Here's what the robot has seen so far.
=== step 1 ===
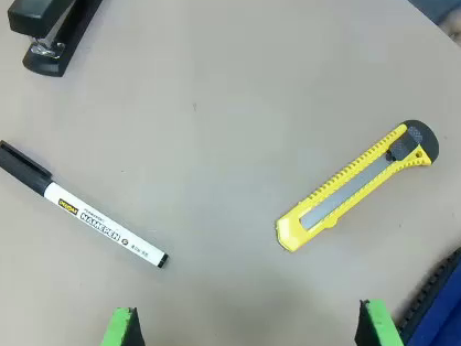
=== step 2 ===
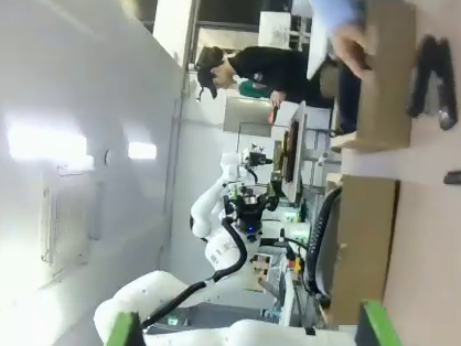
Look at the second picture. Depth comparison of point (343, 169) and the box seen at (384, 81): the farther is point (343, 169).
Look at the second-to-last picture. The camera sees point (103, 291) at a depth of 233 millimetres.
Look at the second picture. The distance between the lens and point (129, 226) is 4458 millimetres.
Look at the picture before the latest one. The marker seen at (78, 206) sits 234 millimetres from the camera.
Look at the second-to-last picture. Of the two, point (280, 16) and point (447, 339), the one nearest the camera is point (447, 339).
